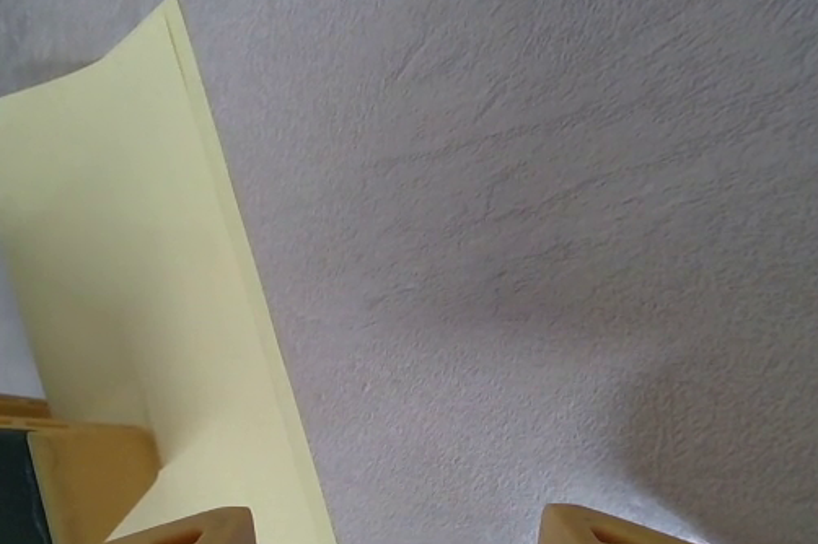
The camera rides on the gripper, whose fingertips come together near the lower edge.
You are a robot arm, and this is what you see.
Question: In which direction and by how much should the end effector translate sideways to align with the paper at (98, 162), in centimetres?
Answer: left 8.6 cm

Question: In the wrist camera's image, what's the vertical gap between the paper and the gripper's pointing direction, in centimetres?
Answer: up 2.7 cm

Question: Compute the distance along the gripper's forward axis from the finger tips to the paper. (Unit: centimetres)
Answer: about 11.0 cm

